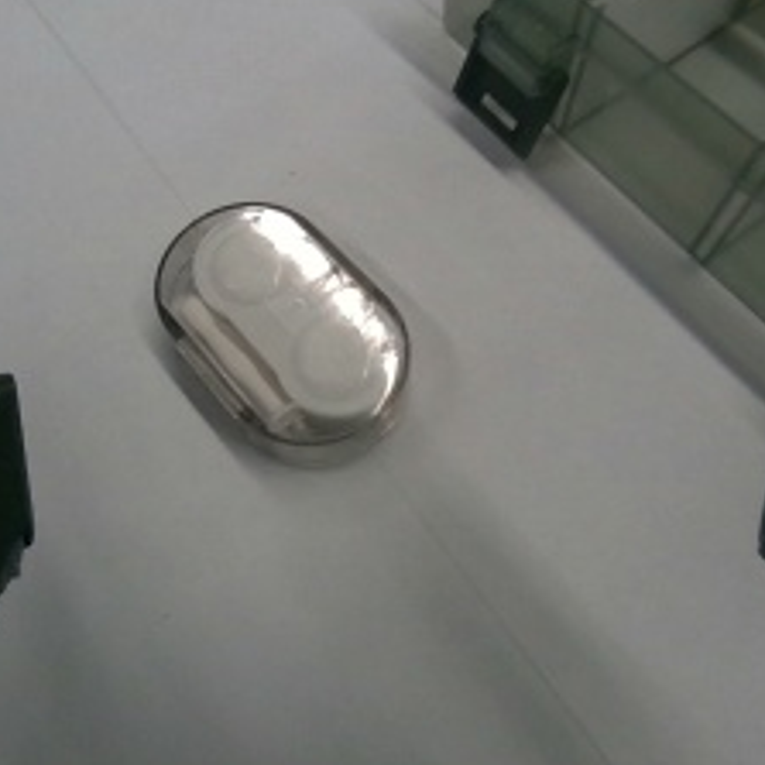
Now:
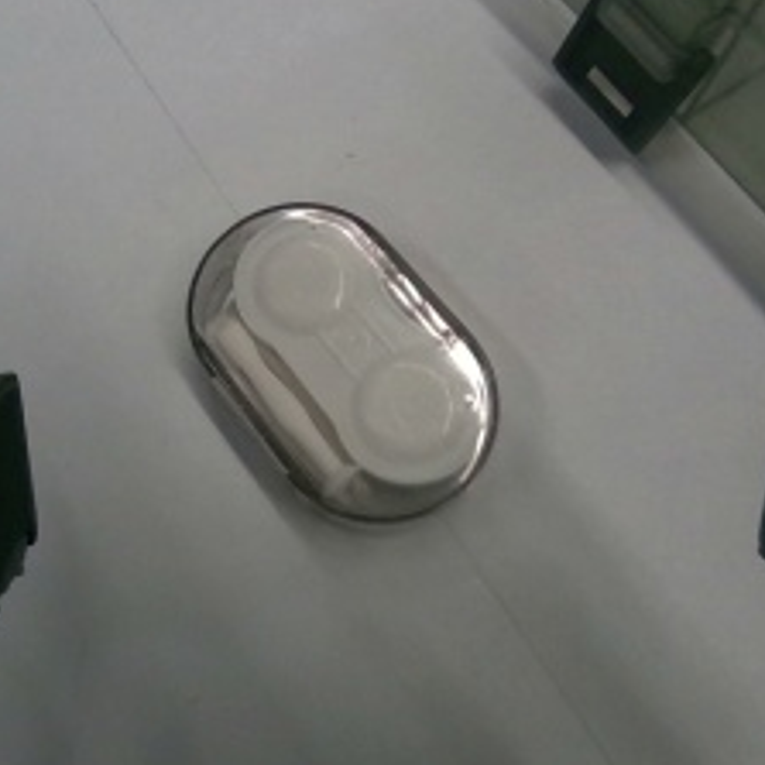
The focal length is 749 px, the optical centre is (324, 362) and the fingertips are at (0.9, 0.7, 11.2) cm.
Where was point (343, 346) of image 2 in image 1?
[283, 311]
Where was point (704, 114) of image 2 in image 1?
[579, 129]
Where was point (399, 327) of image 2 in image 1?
[328, 295]
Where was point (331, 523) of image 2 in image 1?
[277, 460]
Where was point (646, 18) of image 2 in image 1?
[515, 49]
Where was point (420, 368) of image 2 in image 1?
[345, 326]
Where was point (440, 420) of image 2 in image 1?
[361, 365]
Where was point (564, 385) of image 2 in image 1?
[472, 345]
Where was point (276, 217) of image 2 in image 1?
[227, 215]
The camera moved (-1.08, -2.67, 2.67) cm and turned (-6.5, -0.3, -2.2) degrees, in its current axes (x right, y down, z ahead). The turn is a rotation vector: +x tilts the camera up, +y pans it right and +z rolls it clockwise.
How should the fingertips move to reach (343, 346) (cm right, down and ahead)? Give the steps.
Same point in image 1: (283, 311)
Lens distortion: small
Corrected for the turn = (283, 311) rotated by (6.5, 0.3, 2.2) degrees = (290, 223)
Shift in y = 223 - 346 = -123 px
Pixels from centre = 223 - 362 = -139 px
Depth = (focal length * move down - pixels from centre * move ahead) / shift = (749 * (-2.67) - (-139) * 2.67) / (-123) = (-1999.83 - (-371.13)) / (-123) = -1628.7 / (-123) = 13.2 cm
Right of the camera = (x - centre x) * depth / focal length = (343 - 324) * 13.2 / 749 = 0.3 cm
Down from the camera = (y - centre y) * depth / focal length = (346 - 362) * 13.2 / 749 = -0.3 cm
Offset = (right, down, depth) - fingertips = (0.3, -0.3, 13.2) - (0.9, 0.7, 11.2) = (-0.6, -1.0, 2.0) cm
Between the fingers? no
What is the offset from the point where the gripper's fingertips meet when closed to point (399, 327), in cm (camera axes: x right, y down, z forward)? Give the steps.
Same point in image 1: (328, 295)
Lens distortion: small
Corrected for the turn = (328, 295) rotated by (6.5, 0.3, 2.2) degrees = (336, 208)
Shift in y = 208 - 327 = -119 px
Pixels from centre = 208 - 362 = -154 px
Depth = (focal length * move down - pixels from centre * move ahead) / shift = (749 * (-2.67) - (-154) * 2.67) / (-119) = (-1999.83 - (-411.18)) / (-119) = -1588.65 / (-119) = 13.4 cm
Right of the camera = (x - centre x) * depth / focal length = (399 - 324) * 13.4 / 749 = 1.3 cm
Down from the camera = (y - centre y) * depth / focal length = (327 - 362) * 13.4 / 749 = -0.6 cm
Offset = (right, down, depth) - fingertips = (1.3, -0.6, 13.4) - (0.9, 0.7, 11.2) = (0.4, -1.3, 2.2) cm
Between the fingers? no
